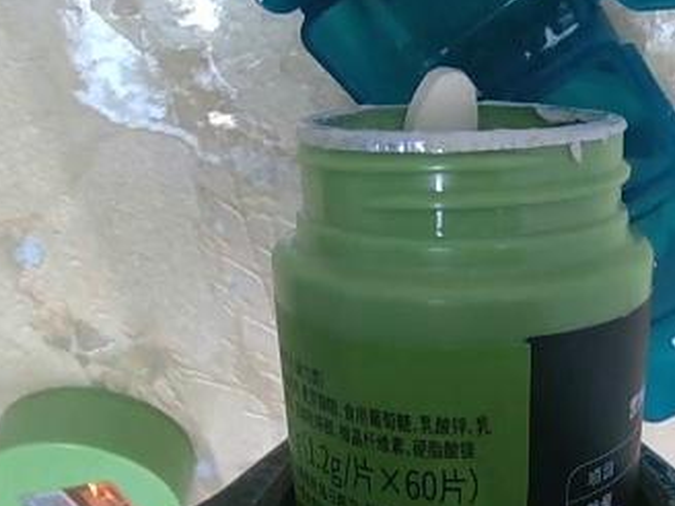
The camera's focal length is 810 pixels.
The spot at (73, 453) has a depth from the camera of 19.4 cm.
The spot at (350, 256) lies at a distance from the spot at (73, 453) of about 12.9 cm.
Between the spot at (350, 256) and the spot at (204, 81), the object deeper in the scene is the spot at (204, 81).
